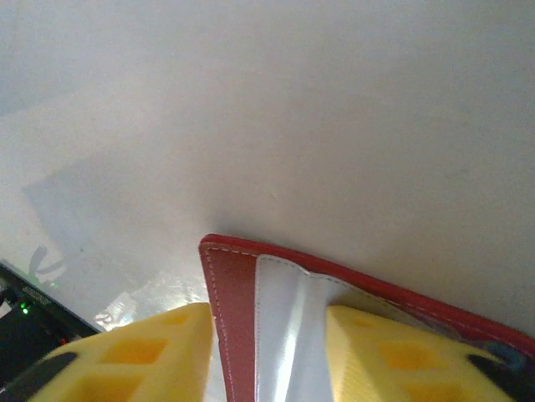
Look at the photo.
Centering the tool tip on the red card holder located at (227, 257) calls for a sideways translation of 0.5 inches to the left.
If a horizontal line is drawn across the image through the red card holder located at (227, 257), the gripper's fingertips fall below it.
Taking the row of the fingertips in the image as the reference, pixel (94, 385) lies below it.
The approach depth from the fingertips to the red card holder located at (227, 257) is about 0.6 inches.
